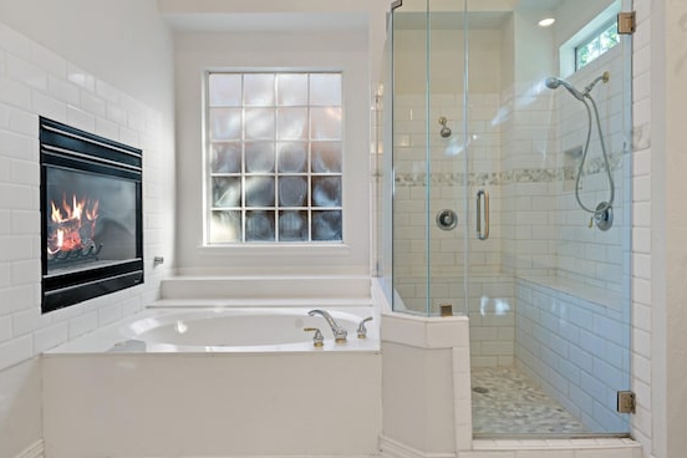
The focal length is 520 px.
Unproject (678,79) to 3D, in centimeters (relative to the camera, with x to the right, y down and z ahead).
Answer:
(126, -56, 192)

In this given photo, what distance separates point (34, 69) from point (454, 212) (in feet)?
6.45

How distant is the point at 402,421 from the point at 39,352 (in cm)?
161

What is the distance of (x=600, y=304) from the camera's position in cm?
231

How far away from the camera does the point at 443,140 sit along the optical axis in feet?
7.92

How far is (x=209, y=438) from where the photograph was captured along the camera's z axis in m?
2.31

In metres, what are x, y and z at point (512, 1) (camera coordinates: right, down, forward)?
(0.81, -1.08, 2.45)

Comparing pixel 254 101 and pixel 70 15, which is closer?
pixel 70 15

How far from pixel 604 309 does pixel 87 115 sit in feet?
8.86

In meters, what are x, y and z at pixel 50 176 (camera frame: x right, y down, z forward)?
(-1.35, -0.24, 2.41)

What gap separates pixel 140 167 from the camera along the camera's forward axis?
3.36 metres

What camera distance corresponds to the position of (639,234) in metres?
2.09

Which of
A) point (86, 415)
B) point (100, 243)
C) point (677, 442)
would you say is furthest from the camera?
point (100, 243)

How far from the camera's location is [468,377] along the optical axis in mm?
2133

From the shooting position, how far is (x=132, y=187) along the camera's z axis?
3.27 metres

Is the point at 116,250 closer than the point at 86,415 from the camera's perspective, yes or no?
No

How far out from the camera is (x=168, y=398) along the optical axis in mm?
2315

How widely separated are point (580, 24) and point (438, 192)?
1.00 meters

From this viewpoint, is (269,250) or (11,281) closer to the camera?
(11,281)

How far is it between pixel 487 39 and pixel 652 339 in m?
1.51

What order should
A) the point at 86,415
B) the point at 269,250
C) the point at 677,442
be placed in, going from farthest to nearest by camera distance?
the point at 269,250
the point at 86,415
the point at 677,442

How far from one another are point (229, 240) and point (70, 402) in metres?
1.99

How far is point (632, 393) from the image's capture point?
215cm
